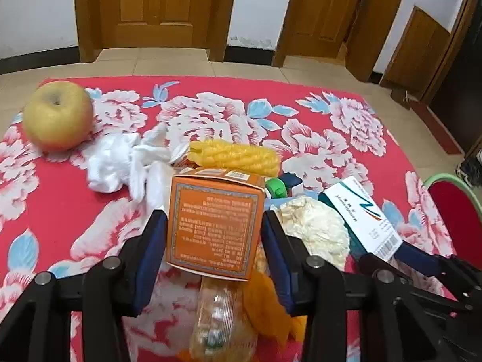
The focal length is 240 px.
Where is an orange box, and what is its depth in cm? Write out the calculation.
Location: (216, 210)
Edges: (169, 215), (260, 229)
Size in the image = √((260 - 169)² + (229 - 215)²) = 92 px
True size ≈ 4.3 cm
Depth = focal length · true size / size in the image = 240 · 4.3 / 92 = 11.2 cm
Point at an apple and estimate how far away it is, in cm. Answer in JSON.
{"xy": [60, 110], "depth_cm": 17.6}
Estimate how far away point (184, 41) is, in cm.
161.5
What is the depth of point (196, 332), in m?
0.111
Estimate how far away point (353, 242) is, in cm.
17.1
